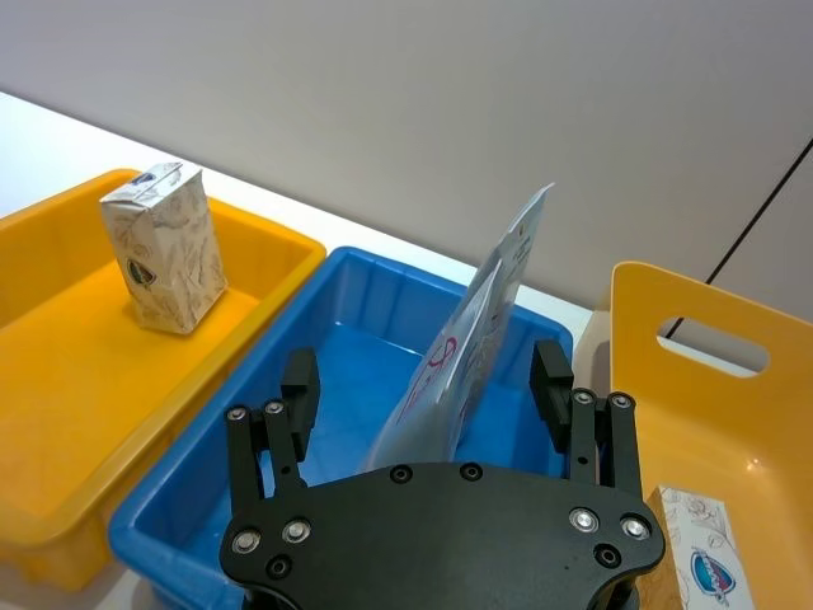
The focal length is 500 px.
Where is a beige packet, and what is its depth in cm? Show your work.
Pixel: (163, 248)
Endpoints: (146, 170), (183, 335)
Size in the image = sqrt((183 - 146)^2 + (335 - 170)^2) = 169 px
Real size: about 10.9 cm
Distance from the camera = focal length * real size / size in the image = 500 * 10.9 / 169 = 32.2 cm
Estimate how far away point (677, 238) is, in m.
0.459
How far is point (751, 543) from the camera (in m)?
0.335
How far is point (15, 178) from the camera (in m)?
0.455
